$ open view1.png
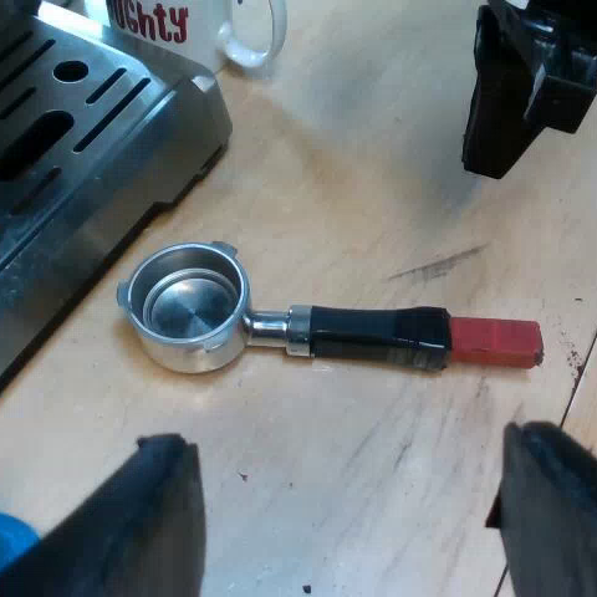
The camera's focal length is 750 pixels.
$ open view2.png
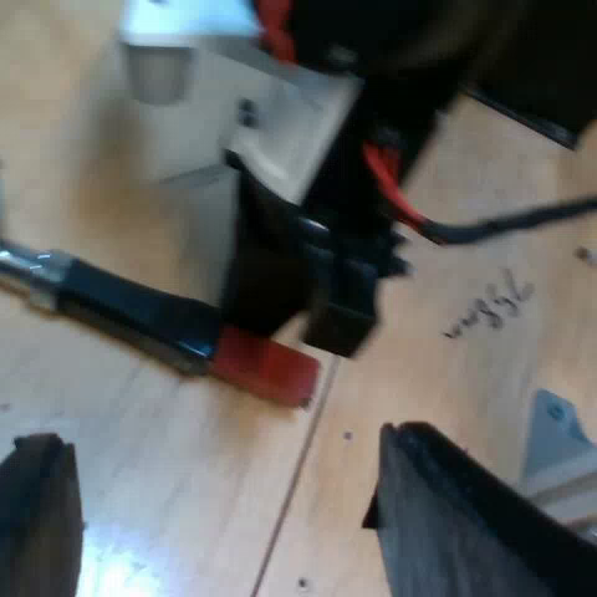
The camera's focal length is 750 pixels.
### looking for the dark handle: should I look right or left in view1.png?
Right.

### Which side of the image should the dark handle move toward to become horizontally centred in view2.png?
Right.

